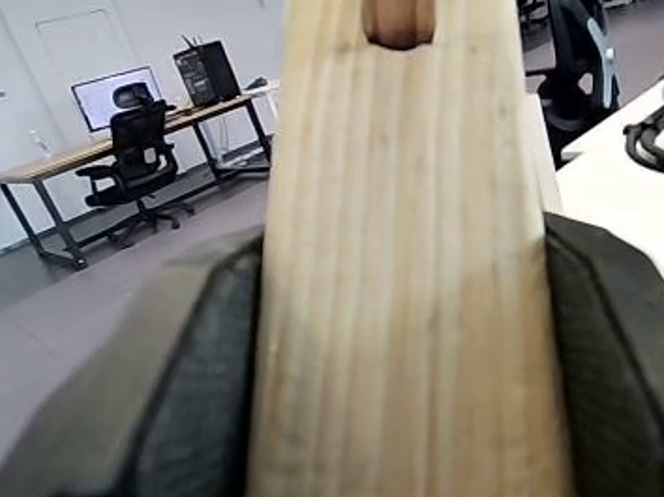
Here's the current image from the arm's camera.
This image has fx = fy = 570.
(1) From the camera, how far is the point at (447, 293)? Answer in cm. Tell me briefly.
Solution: The camera is 7.6 cm from the point at (447, 293).
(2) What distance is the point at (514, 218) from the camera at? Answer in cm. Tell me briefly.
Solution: Roughly 7.8 cm.
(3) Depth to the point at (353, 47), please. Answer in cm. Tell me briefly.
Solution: It's roughly 8.8 cm from the lens.
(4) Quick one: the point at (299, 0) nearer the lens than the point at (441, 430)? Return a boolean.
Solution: false
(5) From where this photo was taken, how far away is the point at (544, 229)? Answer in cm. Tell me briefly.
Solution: 8.0 cm from the camera.
